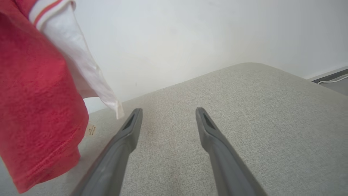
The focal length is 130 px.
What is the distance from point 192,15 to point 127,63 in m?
0.300

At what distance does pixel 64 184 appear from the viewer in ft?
0.694

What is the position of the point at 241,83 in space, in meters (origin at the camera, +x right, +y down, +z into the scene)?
(0.166, -0.034, 0.324)

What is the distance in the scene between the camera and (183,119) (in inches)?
10.37

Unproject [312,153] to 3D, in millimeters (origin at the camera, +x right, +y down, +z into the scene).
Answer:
(167, 68, 153)

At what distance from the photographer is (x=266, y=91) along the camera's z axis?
0.273m

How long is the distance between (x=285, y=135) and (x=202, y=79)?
26.3cm

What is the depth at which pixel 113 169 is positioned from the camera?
6.1cm

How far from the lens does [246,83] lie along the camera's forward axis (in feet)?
1.042

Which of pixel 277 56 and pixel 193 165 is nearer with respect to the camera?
pixel 193 165

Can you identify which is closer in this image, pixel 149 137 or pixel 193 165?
pixel 193 165

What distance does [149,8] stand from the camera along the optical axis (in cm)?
45.4

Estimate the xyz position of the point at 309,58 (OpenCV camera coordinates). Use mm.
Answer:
(631, -180, 597)

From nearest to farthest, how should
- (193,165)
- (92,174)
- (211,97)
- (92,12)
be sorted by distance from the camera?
(92,174) → (193,165) → (211,97) → (92,12)

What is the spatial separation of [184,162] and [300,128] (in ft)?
0.564

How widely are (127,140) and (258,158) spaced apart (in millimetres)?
170

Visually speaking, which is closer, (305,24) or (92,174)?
(92,174)

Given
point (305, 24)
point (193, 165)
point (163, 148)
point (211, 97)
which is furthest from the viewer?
point (305, 24)

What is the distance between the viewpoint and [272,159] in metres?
0.162

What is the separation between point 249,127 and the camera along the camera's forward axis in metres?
0.210

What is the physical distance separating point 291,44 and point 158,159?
0.712 metres

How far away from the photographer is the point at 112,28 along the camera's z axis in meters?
0.468

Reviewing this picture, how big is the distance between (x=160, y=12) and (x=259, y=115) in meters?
0.448
